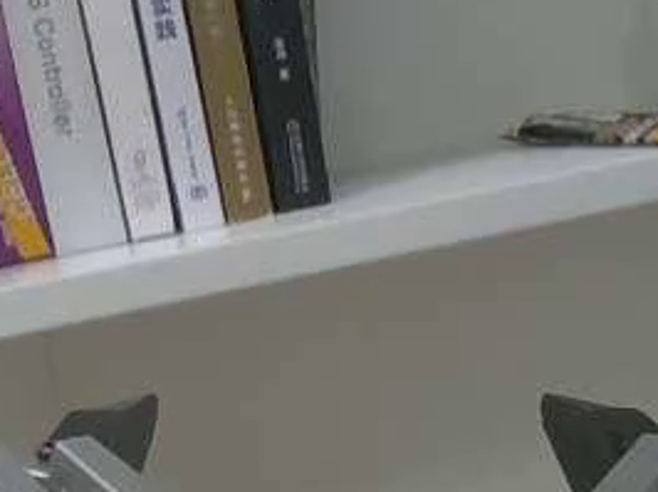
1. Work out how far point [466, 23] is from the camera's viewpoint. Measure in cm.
60.7 centimetres or so.
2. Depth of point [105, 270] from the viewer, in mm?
353 millimetres, roughly.
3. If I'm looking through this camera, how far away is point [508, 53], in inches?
Its depth is about 24.2 inches.
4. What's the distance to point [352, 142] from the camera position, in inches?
Approximately 23.9 inches.
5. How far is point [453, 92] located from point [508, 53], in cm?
I'd say 4.3 centimetres.
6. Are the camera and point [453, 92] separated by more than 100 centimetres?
no
